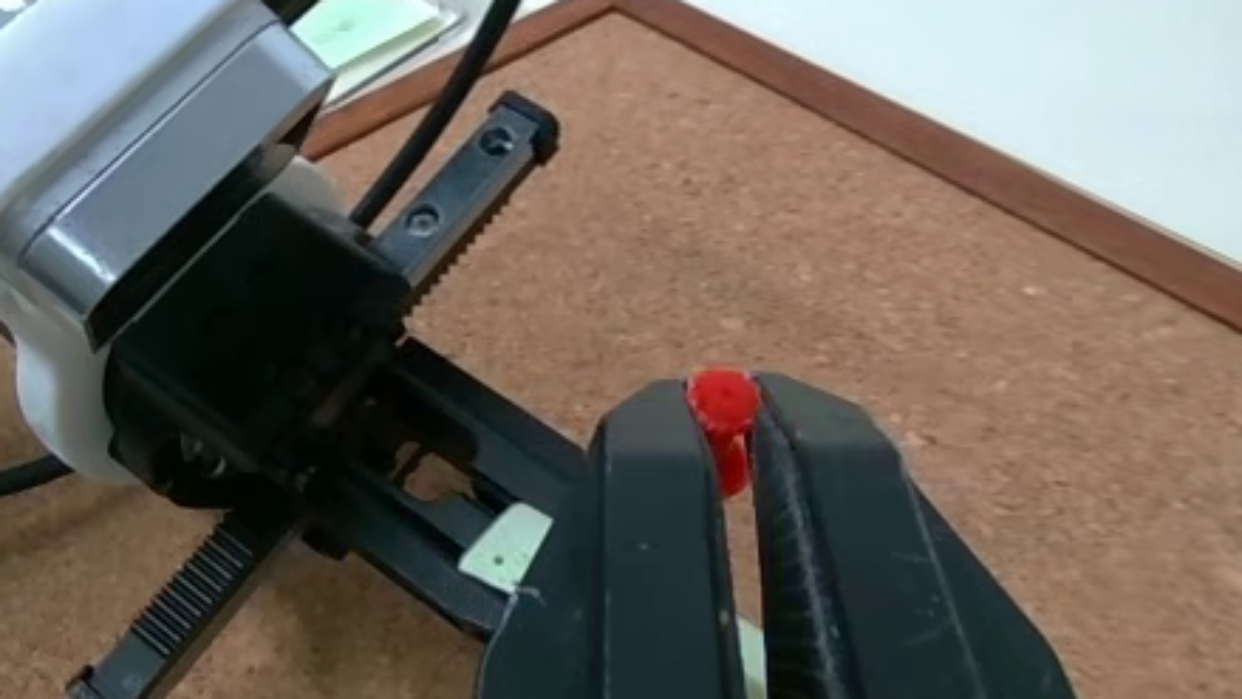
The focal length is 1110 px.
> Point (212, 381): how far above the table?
Its height is 9.3 centimetres.
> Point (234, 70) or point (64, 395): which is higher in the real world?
It's point (234, 70).
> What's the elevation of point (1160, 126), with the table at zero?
It's 0.0 centimetres up.
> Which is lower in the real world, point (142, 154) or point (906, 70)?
Point (906, 70) is lower.
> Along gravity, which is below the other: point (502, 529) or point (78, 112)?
It's point (502, 529).
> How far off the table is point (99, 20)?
Its height is 14.9 centimetres.
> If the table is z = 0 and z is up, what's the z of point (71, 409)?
Its height is 7.9 centimetres.
